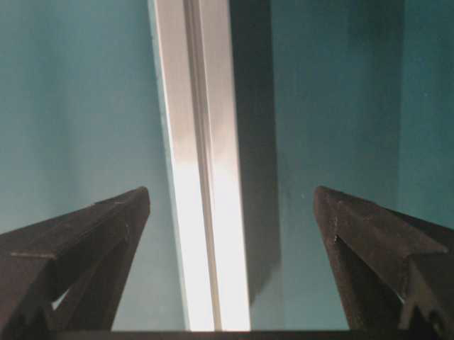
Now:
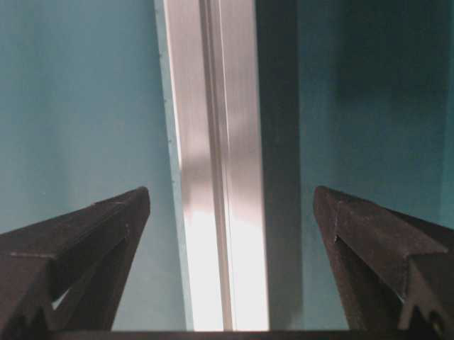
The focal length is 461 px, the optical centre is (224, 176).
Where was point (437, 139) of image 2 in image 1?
[394, 108]
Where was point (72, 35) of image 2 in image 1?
[75, 21]
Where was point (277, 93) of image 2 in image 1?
[254, 70]
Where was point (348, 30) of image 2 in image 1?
[314, 14]
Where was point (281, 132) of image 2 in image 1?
[259, 104]
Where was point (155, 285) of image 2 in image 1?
[151, 241]
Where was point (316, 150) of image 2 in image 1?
[289, 120]
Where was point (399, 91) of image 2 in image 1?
[360, 66]
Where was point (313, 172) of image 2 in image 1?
[287, 139]
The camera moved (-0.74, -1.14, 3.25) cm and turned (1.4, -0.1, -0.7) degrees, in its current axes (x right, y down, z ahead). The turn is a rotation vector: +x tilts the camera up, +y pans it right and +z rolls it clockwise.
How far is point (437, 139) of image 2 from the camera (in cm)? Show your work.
In image 1: (394, 108)
Lens distortion: small
Without the rotation = (394, 108) rotated by (-1.4, 0.1, 0.7) degrees = (395, 122)
Shift in x = 395 - 437 = -42 px
Pixels from centre = 395 - 224 = 171 px
Depth = (focal length × move right - pixels from centre × move ahead) / shift = (461 × (-0.74) - 171 × 3.25) / (-42) = (-341.14 - 555.75) / (-42) = -896.89 / (-42) = 21.4 cm
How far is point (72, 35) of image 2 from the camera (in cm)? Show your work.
In image 1: (75, 21)
Lens distortion: small
Without the rotation = (75, 21) rotated by (-1.4, 0.1, 0.7) degrees = (79, 32)
Shift in x = 79 - 72 = 7 px, too small to triangulate
Depth ≈ 20.4 cm
